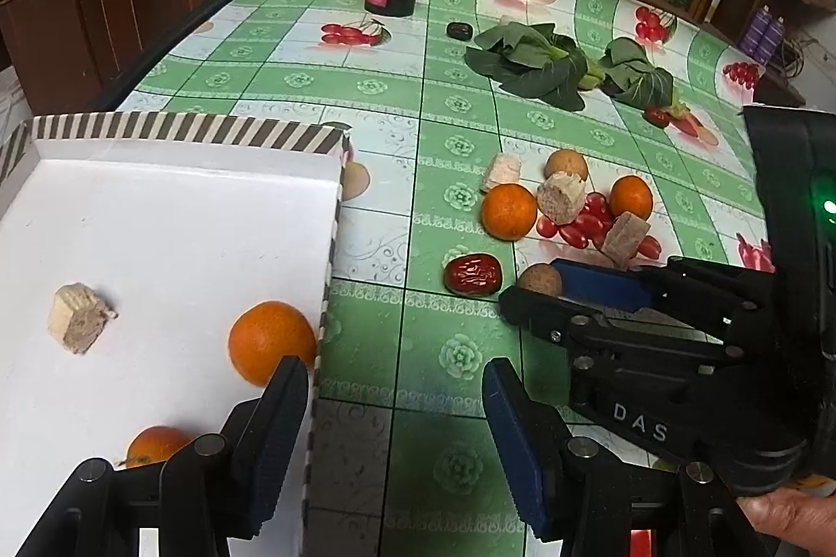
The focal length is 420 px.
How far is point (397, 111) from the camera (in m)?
0.283
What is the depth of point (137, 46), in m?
1.052
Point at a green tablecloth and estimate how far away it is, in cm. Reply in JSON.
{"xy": [399, 355], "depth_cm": 18.0}
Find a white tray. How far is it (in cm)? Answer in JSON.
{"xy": [183, 125], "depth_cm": 20.1}
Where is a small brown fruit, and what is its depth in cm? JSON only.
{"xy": [541, 278], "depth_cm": 18.9}
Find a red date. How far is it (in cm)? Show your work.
Pixel: (473, 275)
Opposite edges: (443, 275), (502, 275)
Size in the image = 502 - 443 = 59 px
Physical size ~ 2.8 cm
Depth = focal length * physical size / size in the image = 420 * 2.8 / 59 = 19.9 cm
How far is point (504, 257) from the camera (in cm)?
21.8
